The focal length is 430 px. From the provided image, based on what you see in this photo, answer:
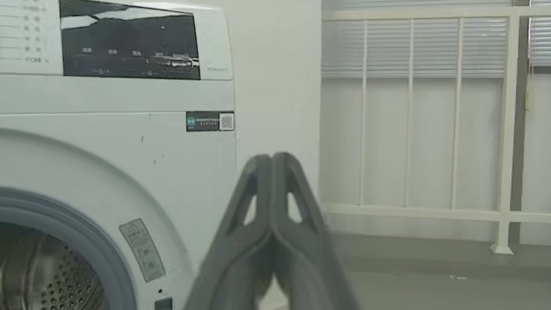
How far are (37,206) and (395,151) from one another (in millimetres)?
1604

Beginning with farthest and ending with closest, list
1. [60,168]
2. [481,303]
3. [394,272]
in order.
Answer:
1. [394,272]
2. [481,303]
3. [60,168]

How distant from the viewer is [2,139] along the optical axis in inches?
16.93

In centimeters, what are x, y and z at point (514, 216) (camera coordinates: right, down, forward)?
(98.7, 25.5, 174.1)

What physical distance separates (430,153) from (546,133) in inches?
17.80

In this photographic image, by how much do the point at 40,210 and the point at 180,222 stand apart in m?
0.153

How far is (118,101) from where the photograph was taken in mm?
482

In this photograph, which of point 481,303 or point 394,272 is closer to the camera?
point 481,303

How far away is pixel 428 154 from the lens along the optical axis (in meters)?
1.832

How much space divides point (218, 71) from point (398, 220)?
1.630 meters

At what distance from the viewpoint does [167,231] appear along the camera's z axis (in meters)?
0.541

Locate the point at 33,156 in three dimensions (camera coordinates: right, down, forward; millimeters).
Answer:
(-250, 1, 449)

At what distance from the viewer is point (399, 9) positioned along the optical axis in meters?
1.631

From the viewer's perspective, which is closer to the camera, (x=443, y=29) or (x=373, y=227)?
(x=443, y=29)

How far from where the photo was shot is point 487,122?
1.721 meters

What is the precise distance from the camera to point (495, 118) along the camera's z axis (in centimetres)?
170.7

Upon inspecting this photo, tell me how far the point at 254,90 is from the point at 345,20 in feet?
2.285

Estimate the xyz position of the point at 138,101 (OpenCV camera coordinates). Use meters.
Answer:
(-0.156, -0.062, 0.493)

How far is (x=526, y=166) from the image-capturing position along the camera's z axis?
5.565 feet

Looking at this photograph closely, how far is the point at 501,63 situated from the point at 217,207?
1495 millimetres

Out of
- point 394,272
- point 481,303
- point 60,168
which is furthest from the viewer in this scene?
point 394,272

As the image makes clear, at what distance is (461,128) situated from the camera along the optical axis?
1.759 m

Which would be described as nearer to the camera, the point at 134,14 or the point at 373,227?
the point at 134,14
